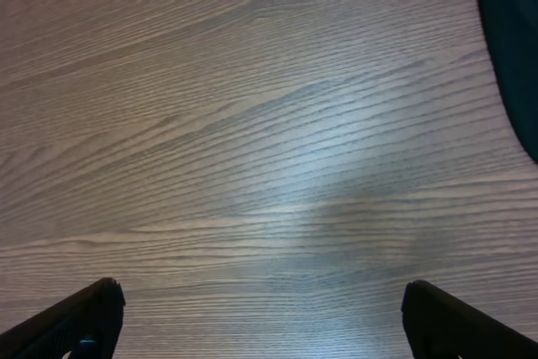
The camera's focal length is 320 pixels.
From what the wrist cam shows, up or down to be dead-on the black garment at (534, 28)?

up

What's the forward offset of the black garment at (534, 28) from the fingertips along the tool axis? I need it in cm. Leave out the unit.

23.4

Am I to the right of the black garment at (534, 28), meaning I should slide left?

no

